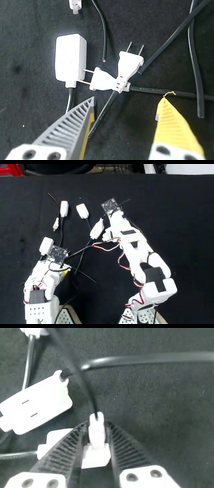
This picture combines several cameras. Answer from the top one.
### Estimate the physical length of the white outlet block at (71, 58) from the picture. Report lengths in cm. No need to be exact. Just the number.
6

### Determine whether the white outlet block at (71, 58) is narrower than 6 centimeters. (Y/N)
Y

### What is the distance between the camera and the white two-prong plug at (103, 79)? Report lengths in cm. No need to be exact. Just the number.
14

